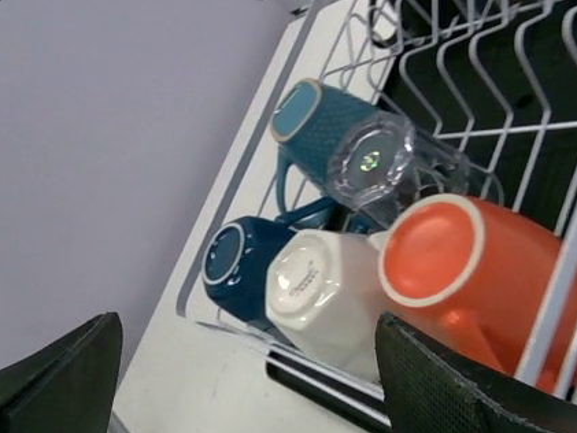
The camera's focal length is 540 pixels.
[request] What is the distance between the camera and the orange cup @ (487, 273)? Roughly is fine.
[reply] 9 inches
[request] What is the distance between the camera and the surface at (185, 415)? Roughly is fine.
[reply] 25 inches
[request] What is the distance between the camera and the surface at (173, 335)? Roughly is fine.
[reply] 29 inches
[request] What is the distance between the camera and the surface at (130, 33)? Roughly is fine.
[reply] 33 inches
[request] What is the distance between the camera and the surface at (296, 44)? Roughly is fine.
[reply] 20 inches
[request] What is the distance between the camera and the surface at (506, 335)? Roughly is fine.
[reply] 9 inches
[request] Please tell me the depth of the surface at (65, 395) as seen from the camera. Roughly is fine.
[reply] 4 inches
[request] How much distance separates the camera from the black drip tray @ (335, 407)? Roughly is fine.
[reply] 16 inches
